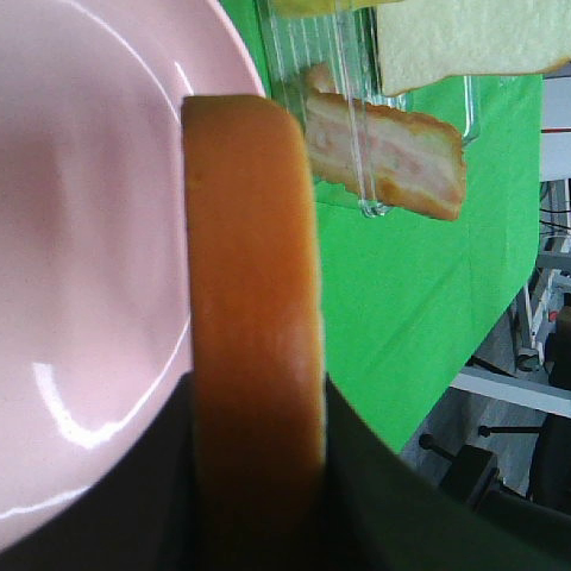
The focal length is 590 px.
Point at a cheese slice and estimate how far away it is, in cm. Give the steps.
Pixel: (250, 211)
Edges: (193, 334), (320, 329)
Span in pixels = sqrt((320 - 193)^2 + (334 - 329)^2) = 127 px
Physical span: about 1.6 cm
Distance = focal length * physical span / span in pixels = 590 * 1.6 / 127 = 7.4 cm
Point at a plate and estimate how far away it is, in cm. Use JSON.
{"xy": [31, 297], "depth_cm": 19.2}
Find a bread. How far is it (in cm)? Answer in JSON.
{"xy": [433, 41], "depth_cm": 32.2}
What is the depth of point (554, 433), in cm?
239.8
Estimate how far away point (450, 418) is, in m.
2.743
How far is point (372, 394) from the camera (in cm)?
39.9
